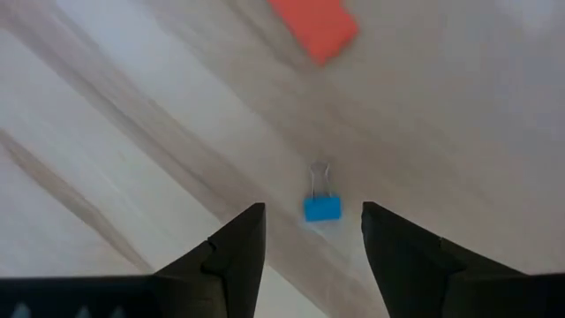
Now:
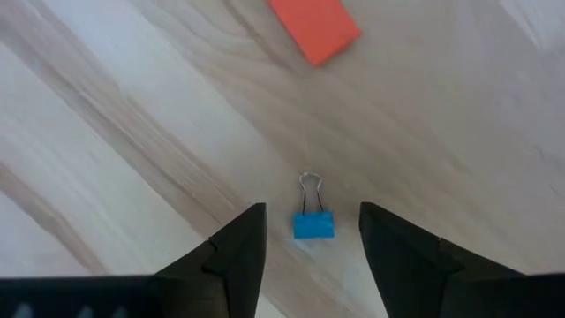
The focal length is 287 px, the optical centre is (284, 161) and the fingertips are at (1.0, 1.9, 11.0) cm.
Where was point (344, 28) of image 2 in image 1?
[343, 25]
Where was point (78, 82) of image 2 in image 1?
[98, 82]
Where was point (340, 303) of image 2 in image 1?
[348, 274]
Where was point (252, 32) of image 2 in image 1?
[260, 33]
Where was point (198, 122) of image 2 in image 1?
[212, 117]
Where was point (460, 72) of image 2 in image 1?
[453, 66]
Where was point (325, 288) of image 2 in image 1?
[334, 262]
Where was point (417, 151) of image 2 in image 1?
[417, 140]
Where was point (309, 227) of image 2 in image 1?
[319, 210]
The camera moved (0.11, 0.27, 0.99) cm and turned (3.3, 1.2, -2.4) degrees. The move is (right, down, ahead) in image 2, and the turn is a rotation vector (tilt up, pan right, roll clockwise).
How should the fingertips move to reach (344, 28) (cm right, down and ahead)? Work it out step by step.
In image 1: (343, 25)
Lens distortion: small
With the camera's turn undone = (343, 25) rotated by (-3.3, -1.2, 2.4) degrees = (341, 48)
Parallax in y = 48 − 28 = 20 px
Pixels from centre = 48 − 161 = -113 px
Depth = (focal length × move down − pixels from centre × move ahead) ÷ parallax = (287 × 0.27 − (-113) × 0.99) ÷ 20 = (77.49 − (-111.87)) ÷ 20 = 189.36 ÷ 20 = 9.5 cm
Right of the camera = (x − centre x) × depth ÷ focal length = (344 − 284) × 9.5 ÷ 287 = 2.0 cm
Down from the camera = (y − centre y) × depth ÷ focal length = (28 − 161) × 9.5 ÷ 287 = -4.4 cm
From the fingertips = (right, down, depth) − fingertips = (2.0, -4.4, 9.5) − (1.0, 1.9, 11.0) = (1.0, -6.3, -1.5) cm
Between the fingers? no
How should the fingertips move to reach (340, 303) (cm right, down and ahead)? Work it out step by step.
In image 1: (348, 274)
Lens distortion: small
With the camera's turn undone = (348, 274) rotated by (-3.3, -1.2, 2.4) degrees = (338, 296)
Parallax in y = 296 − 303 = -7 px, too small to triangulate
Depth ≈ 11.4 cm
Right of the camera = (x − centre x) × depth ÷ focal length = (340 − 284) × 11.4 ÷ 287 = 2.2 cm
Down from the camera = (y − centre y) × depth ÷ focal length = (303 − 161) × 11.4 ÷ 287 = 5.6 cm
From the fingertips = (right, down, depth) − fingertips = (2.2, 5.6, 11.4) − (1.0, 1.9, 11.0) = (1.2, 3.7, 0.4) cm
Between the fingers? no
